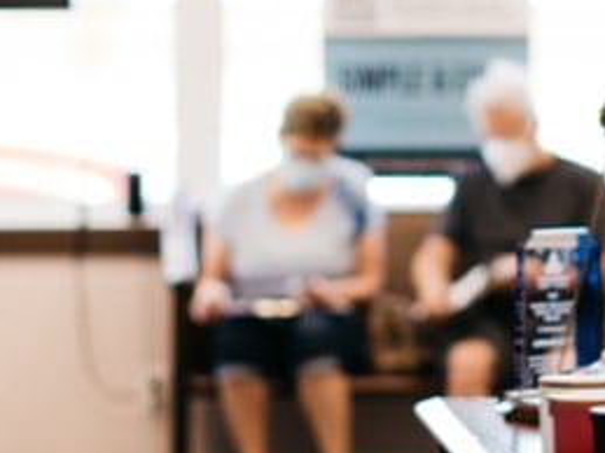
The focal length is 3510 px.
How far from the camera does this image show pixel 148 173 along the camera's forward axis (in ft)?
34.6

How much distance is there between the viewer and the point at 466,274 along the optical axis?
9.97 metres

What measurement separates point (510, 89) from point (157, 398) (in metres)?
1.55

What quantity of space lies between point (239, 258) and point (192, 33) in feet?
2.66

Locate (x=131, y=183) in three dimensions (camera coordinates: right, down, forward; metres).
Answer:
(-0.50, -0.13, 10.27)

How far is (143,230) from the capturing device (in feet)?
34.3

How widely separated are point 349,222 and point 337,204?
64mm

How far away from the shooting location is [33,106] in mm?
10546

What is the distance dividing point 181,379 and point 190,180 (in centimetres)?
69

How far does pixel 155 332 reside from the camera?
34.5ft

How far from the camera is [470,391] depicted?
32.1ft

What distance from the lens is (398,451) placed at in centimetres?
1047

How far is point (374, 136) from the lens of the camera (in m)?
10.5

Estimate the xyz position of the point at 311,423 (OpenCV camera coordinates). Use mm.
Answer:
(27, 570, 10135)

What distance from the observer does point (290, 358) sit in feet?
33.0

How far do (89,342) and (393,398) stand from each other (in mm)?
919

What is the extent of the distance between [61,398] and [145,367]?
27 centimetres

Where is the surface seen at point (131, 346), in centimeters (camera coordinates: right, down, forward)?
(-51, 36, 1051)
